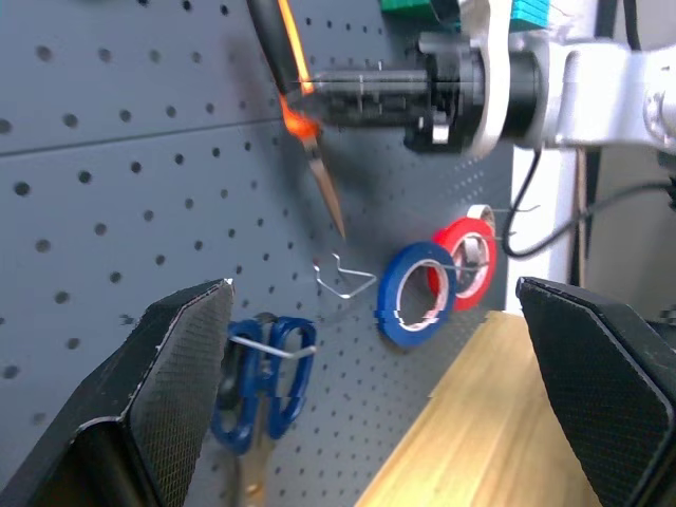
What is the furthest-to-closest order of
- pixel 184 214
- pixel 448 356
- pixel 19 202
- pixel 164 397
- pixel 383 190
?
pixel 448 356, pixel 383 190, pixel 184 214, pixel 19 202, pixel 164 397

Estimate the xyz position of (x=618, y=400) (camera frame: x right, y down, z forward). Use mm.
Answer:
(46, 24, 68)

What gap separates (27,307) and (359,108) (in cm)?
19.5

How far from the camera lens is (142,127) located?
0.718ft

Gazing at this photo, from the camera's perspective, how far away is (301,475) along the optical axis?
1.263ft

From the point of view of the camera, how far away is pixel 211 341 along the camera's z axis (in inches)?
3.56

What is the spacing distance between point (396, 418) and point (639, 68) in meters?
0.422

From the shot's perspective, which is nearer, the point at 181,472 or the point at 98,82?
the point at 181,472

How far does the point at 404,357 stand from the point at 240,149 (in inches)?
13.11

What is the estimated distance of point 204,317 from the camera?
0.087m

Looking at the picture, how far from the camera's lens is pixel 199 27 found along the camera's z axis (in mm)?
235

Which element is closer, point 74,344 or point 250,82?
point 74,344

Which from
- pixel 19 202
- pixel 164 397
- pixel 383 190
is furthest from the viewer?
pixel 383 190

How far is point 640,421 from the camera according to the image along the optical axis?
6.3 centimetres

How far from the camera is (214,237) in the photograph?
26.4 centimetres

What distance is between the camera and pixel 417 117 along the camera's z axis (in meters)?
0.238

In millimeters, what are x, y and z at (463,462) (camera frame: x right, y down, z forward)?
(139, 227, 456)

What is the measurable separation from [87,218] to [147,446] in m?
0.178

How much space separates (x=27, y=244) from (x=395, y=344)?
1.206 ft

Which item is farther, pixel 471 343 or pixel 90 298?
pixel 471 343

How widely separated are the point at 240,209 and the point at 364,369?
9.47 inches

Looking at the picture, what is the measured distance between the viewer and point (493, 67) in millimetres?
218

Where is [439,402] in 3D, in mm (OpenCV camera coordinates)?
(131, 188, 531)
